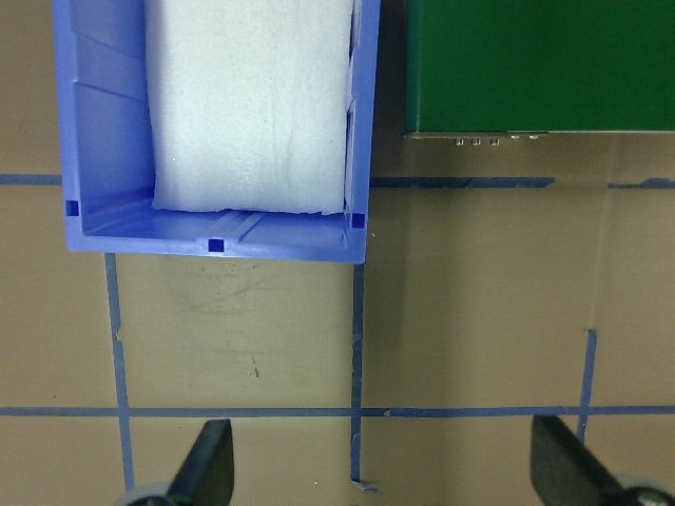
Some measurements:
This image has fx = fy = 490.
Which one is more distant from the lens: pixel (155, 34) or pixel (392, 317)? Pixel (392, 317), I'd say.
Estimate how far from the lens pixel (303, 297) is. A rough figure will do. Estimated at 48 centimetres.
Pixel (184, 141) — depth? A rough figure will do. Looks like 41 centimetres.
Can you tell how far pixel (410, 159) is from the camera? A rough figure will do. It's roughly 46 centimetres from the lens.
I'd like to know the distance between pixel (155, 34) and pixel (184, 141). A rough figure will do. My estimate is 9 centimetres.
